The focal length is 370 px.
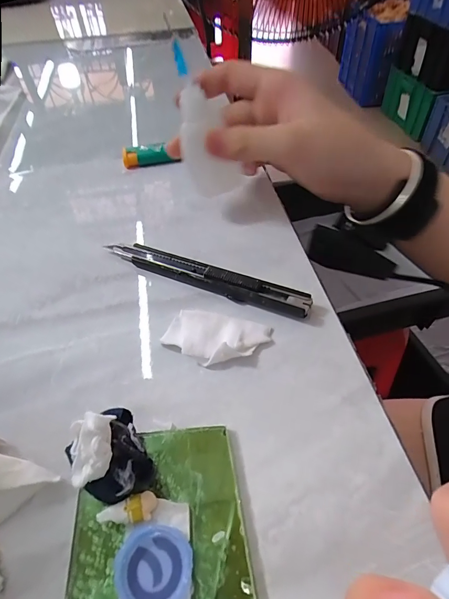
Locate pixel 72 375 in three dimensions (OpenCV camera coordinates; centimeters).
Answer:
(-7.9, 4.0, 19.1)

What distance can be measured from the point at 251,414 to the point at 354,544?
6.3 cm

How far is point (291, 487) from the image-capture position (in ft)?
0.505

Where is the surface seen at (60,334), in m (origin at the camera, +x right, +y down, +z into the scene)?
(-0.094, 0.020, 0.210)

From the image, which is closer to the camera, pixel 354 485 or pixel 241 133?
pixel 354 485

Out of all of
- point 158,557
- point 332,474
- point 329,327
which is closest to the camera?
point 158,557

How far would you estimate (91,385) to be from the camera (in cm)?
18.7

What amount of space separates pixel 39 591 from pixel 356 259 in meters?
0.273

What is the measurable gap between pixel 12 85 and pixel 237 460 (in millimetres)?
516

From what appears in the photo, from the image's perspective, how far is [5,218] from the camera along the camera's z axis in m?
0.279

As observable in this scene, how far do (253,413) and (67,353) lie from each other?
10.5 centimetres

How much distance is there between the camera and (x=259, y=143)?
0.718 feet

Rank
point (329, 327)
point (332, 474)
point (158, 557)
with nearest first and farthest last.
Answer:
point (158, 557) → point (332, 474) → point (329, 327)

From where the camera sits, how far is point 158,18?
28.59 inches

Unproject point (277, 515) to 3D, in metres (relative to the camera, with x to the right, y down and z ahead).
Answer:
(0.021, 0.087, 0.147)

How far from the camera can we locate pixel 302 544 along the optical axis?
5.51 inches

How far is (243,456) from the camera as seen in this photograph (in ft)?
0.534

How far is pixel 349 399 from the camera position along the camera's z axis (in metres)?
0.178

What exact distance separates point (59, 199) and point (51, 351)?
0.147 meters

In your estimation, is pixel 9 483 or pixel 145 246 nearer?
pixel 9 483

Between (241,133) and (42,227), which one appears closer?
(241,133)

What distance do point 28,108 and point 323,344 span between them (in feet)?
1.380

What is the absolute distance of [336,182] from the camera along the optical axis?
0.796 ft
